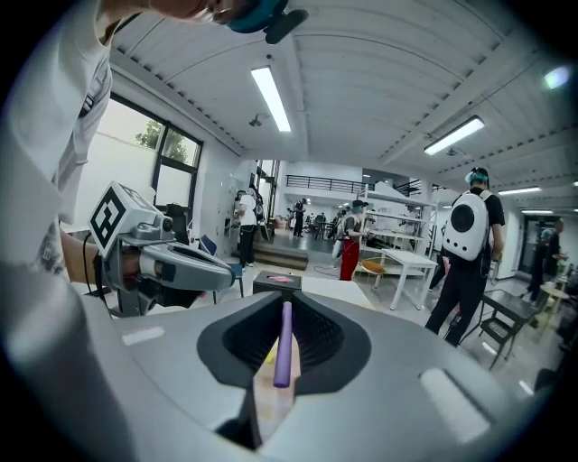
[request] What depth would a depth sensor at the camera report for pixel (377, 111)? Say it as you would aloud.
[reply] One hundred forty-one centimetres.
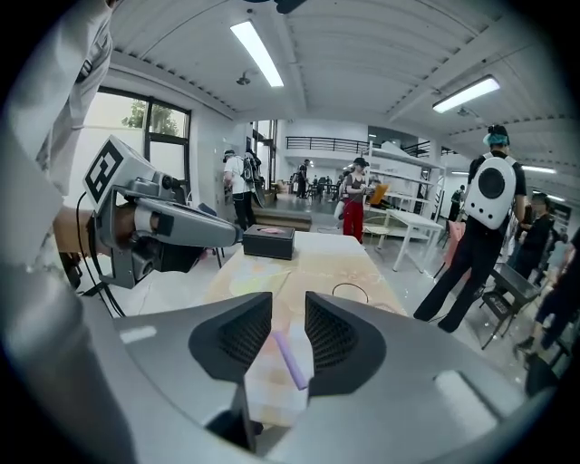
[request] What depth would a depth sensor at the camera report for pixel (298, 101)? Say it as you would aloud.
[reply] Two hundred thirty-nine centimetres.
